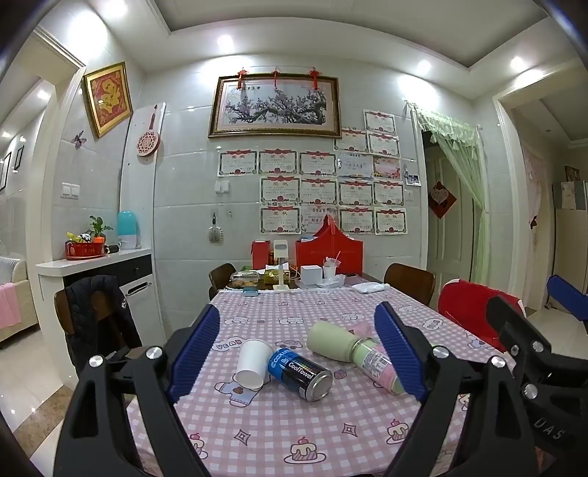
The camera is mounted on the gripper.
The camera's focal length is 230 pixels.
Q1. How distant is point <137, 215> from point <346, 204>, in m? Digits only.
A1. 1.57

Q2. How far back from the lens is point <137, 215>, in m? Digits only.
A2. 1.42

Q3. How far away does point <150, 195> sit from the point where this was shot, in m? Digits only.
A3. 1.42

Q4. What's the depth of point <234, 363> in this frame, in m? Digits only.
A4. 0.44

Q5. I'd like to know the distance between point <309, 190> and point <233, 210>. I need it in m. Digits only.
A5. 0.54

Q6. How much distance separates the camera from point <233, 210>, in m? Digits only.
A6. 1.50

